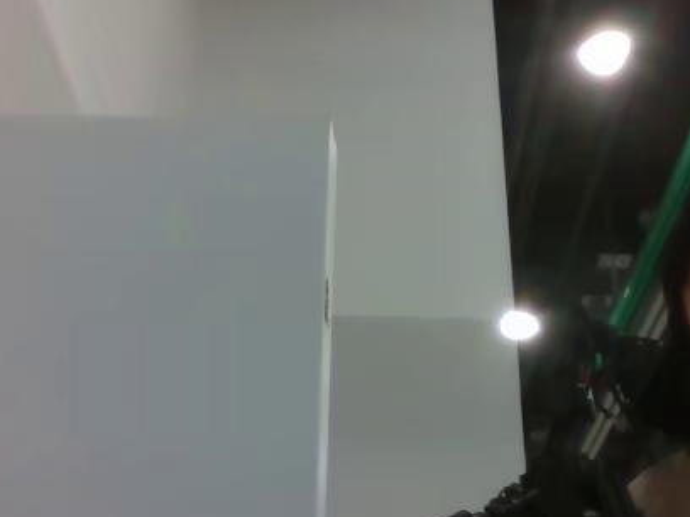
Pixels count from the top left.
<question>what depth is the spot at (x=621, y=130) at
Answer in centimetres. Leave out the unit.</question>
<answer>402.1</answer>
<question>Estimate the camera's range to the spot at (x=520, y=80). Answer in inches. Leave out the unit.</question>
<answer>151.0</answer>
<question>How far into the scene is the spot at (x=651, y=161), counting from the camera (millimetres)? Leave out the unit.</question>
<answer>4145</answer>
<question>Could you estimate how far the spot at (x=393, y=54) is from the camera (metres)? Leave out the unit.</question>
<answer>2.327</answer>
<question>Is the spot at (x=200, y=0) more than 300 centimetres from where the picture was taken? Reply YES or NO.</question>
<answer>NO</answer>
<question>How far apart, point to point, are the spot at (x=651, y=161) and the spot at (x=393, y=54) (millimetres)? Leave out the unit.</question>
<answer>2136</answer>
